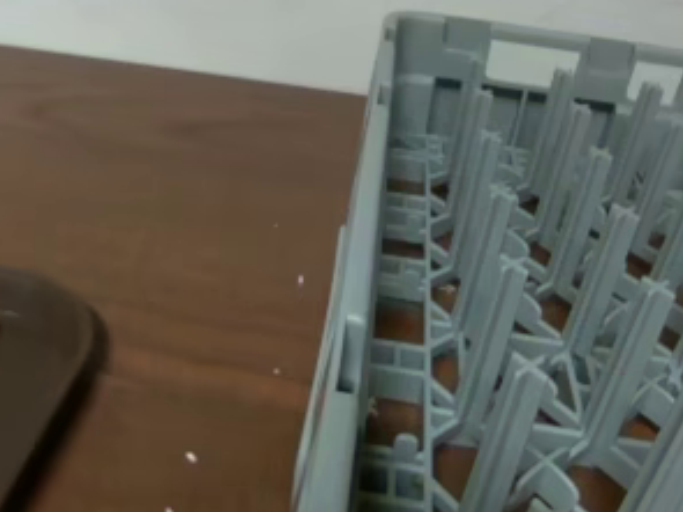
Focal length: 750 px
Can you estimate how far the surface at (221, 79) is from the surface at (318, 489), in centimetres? 48 centimetres
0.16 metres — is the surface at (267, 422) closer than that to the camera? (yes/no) no
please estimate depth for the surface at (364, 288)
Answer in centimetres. 23 centimetres
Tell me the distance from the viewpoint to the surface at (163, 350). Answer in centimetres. 35 centimetres
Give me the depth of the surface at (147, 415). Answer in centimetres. 31 centimetres
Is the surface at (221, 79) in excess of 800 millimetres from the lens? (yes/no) no
